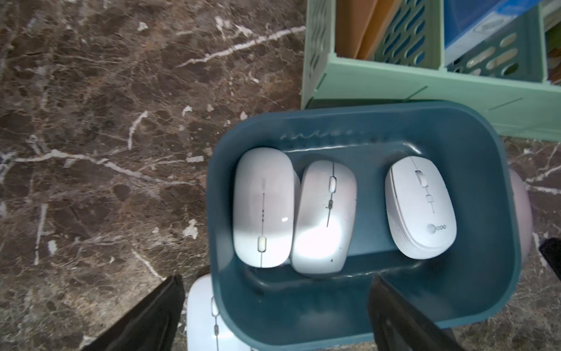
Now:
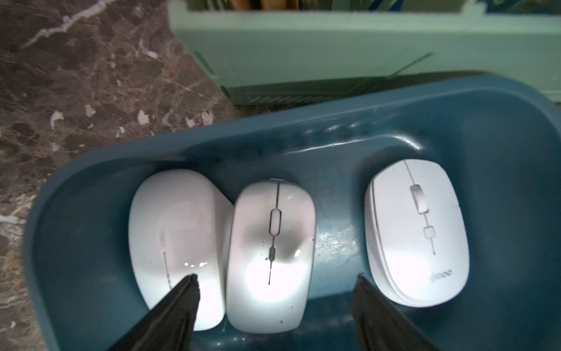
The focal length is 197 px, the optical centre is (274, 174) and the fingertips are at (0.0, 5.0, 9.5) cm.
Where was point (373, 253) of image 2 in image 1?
[393, 217]
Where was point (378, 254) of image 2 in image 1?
[397, 214]
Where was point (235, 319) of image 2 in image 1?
[297, 256]
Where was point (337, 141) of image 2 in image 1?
[367, 142]
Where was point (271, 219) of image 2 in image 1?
[330, 182]
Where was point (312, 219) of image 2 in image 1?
[355, 187]
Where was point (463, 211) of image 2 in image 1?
[449, 191]
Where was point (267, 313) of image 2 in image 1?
[322, 252]
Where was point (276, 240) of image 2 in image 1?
[333, 195]
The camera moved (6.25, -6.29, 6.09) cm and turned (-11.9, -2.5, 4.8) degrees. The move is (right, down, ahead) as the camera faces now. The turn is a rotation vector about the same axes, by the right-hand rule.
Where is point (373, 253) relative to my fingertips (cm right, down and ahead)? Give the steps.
In image 1: (393, 217)
Lens distortion: small
Corrected for the turn = (393, 217) rotated by (11.9, 2.5, -4.8) degrees = (404, 166)
Shift in y = 166 - 253 = -87 px
Pixels from centre = 166 - 174 = -8 px
Depth = (focal length × move down - pixels from centre × move ahead) / shift = (197 × (-6.29) - (-8) × 6.09) / (-87) = (-1239.13 - (-48.72)) / (-87) = -1190.41 / (-87) = 13.7 cm
Right of the camera ≈ 6.9 cm
Down from the camera ≈ 5.1 cm
Offset = (right, down, depth) - fingertips = (6.9, 5.1, 13.7) - (0.0, 5.0, 9.5) = (6.9, 0.1, 4.2) cm
Is that point where the fingertips would close? no
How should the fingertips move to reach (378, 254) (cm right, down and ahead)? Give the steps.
In image 1: (397, 214)
Lens distortion: small
Corrected for the turn = (397, 214) rotated by (11.9, 2.5, -4.8) degrees = (409, 162)
Shift in y = 162 - 254 = -92 px
Pixels from centre = 162 - 174 = -12 px
Depth = (focal length × move down - pixels from centre × move ahead) / shift = (197 × (-6.29) - (-12) × 6.09) / (-92) = (-1239.13 - (-73.08)) / (-92) = -1166.05 / (-92) = 12.7 cm
Right of the camera ≈ 6.8 cm
Down from the camera ≈ 4.8 cm
Offset = (right, down, depth) - fingertips = (6.8, 4.8, 12.7) - (0.0, 5.0, 9.5) = (6.8, -0.2, 3.2) cm
Is that point where the fingertips would close? no
